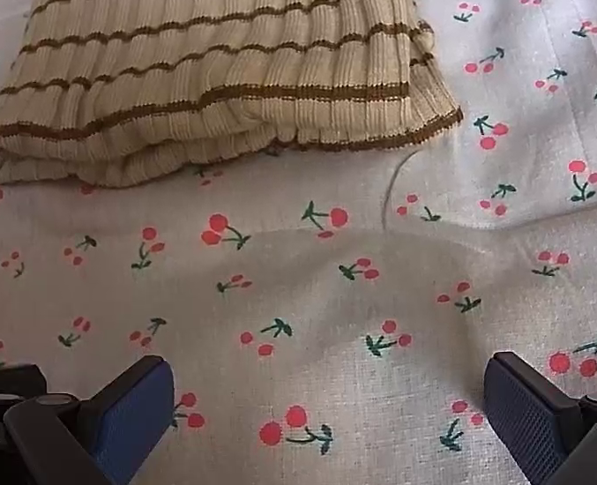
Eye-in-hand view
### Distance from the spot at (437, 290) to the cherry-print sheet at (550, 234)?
About 4.3 cm, straight-line.

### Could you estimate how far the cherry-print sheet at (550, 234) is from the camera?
I'd say 19.6 cm.

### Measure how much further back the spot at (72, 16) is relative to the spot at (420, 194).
4.3 cm.

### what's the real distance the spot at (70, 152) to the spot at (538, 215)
Straight line: 16.8 cm.

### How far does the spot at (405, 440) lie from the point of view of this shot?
Its depth is about 16.0 cm.

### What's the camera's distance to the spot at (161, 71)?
23.6 cm.

